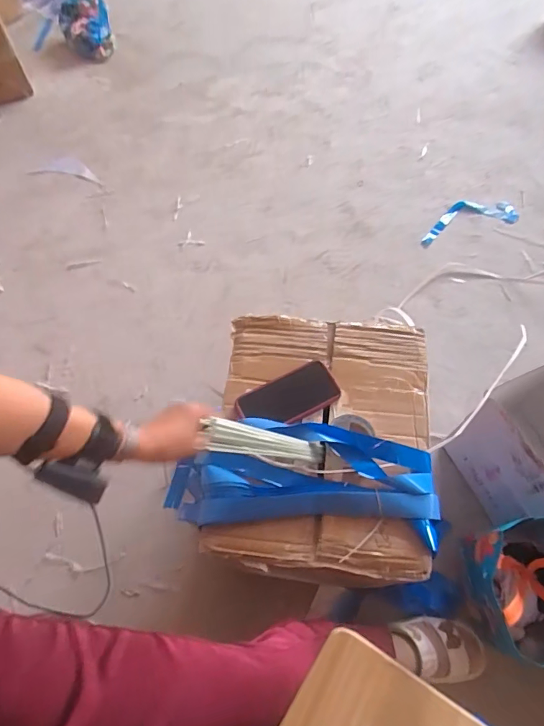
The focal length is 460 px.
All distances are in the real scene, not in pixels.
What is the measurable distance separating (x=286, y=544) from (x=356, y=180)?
125.4 centimetres

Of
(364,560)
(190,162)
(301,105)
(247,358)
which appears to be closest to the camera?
(364,560)

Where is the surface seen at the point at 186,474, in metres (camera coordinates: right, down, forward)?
(-0.195, 0.256, 1.042)

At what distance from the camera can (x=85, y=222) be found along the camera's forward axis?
144.9 cm

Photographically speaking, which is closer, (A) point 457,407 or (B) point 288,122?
(A) point 457,407

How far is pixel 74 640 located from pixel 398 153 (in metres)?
1.65

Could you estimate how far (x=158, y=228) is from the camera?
1.45 meters

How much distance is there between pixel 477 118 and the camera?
1.64 metres

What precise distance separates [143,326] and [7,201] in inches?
26.55

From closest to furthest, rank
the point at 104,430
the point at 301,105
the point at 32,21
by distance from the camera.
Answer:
the point at 104,430, the point at 301,105, the point at 32,21

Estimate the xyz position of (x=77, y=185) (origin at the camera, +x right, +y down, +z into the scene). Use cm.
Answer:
(-60.4, -54.9, 150.1)

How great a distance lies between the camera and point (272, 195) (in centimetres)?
151.9

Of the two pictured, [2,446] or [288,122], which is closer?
[2,446]

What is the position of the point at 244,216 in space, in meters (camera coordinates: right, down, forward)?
(-0.085, -0.456, 1.482)

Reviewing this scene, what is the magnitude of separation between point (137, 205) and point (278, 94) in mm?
679

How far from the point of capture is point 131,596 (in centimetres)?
92.6

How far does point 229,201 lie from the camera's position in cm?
150.6

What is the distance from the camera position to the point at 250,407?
0.78 metres

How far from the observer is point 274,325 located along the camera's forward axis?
2.775ft

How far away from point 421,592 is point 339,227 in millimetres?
1038

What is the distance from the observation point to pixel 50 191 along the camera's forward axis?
59.03 inches

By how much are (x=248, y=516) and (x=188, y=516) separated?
39.1 cm

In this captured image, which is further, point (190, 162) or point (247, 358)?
point (190, 162)
